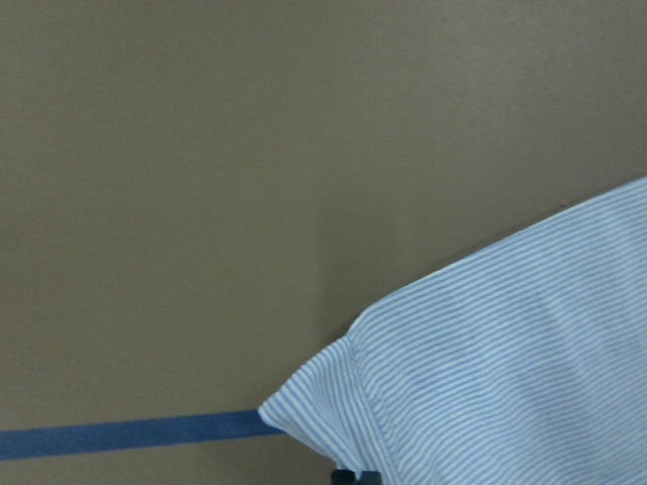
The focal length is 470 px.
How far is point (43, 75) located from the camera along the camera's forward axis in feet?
0.51

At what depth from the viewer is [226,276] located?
0.535 feet

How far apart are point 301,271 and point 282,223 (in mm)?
18

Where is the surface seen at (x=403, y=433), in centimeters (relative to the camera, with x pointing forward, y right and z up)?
(16.6, 2.8, -6.6)

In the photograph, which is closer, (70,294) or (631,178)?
(70,294)

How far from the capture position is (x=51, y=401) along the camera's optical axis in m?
0.15

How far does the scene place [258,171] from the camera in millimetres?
166

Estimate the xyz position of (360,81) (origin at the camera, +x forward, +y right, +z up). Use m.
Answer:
(0.172, 0.013, 0.060)

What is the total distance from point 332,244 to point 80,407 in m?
0.10

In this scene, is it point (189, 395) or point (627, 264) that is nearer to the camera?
point (189, 395)

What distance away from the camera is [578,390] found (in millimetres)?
181

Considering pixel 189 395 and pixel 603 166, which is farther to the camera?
pixel 603 166

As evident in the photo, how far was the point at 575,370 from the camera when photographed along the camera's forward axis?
0.18 metres

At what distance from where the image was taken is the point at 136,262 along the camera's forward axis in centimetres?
15.9

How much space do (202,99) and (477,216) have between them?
0.356ft

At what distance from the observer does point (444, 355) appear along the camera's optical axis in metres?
0.17

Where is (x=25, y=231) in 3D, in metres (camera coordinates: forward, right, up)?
(0.154, -0.098, 0.004)

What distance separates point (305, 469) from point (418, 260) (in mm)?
85

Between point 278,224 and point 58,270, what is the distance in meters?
0.07

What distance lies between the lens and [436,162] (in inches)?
6.91

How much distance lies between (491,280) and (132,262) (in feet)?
0.42
